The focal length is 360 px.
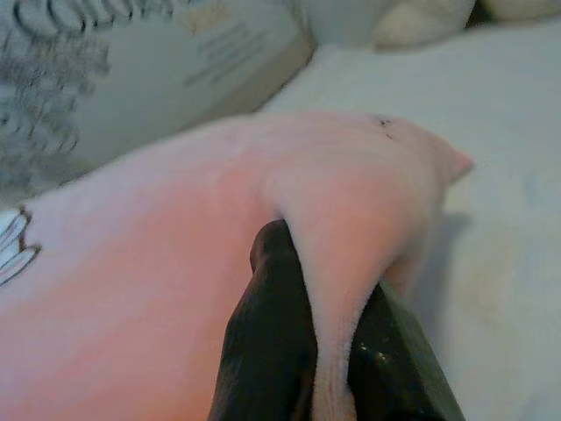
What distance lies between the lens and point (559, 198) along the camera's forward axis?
378 millimetres

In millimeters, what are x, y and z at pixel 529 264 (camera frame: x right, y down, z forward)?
(224, 48, 318)

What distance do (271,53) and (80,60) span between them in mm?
525

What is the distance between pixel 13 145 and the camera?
0.444 m

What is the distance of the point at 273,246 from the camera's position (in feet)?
0.231

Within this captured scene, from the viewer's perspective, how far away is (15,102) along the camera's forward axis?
1.474 ft

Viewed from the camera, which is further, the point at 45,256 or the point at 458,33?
the point at 458,33

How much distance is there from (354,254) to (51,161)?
52.2 centimetres

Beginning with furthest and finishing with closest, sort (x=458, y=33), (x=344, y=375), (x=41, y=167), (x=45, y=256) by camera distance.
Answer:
(x=458, y=33)
(x=41, y=167)
(x=45, y=256)
(x=344, y=375)

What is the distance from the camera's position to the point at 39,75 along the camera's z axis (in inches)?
18.66

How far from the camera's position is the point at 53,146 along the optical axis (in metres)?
0.477

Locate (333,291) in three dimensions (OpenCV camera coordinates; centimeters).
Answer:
(0.9, 1.4, 6.2)

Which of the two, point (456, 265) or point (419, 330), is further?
point (456, 265)

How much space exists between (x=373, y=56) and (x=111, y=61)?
2.267 ft

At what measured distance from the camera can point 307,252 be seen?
0.220 ft

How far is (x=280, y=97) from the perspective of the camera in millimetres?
899

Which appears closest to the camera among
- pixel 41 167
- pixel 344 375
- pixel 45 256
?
pixel 344 375

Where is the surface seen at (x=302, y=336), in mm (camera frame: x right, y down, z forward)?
(4, 20, 56)

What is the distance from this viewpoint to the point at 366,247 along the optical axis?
0.067 m

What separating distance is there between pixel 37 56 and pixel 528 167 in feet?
2.129

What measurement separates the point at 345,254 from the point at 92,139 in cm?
54.5

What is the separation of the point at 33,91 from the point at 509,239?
0.591 m

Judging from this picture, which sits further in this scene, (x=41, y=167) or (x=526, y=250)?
(x=41, y=167)
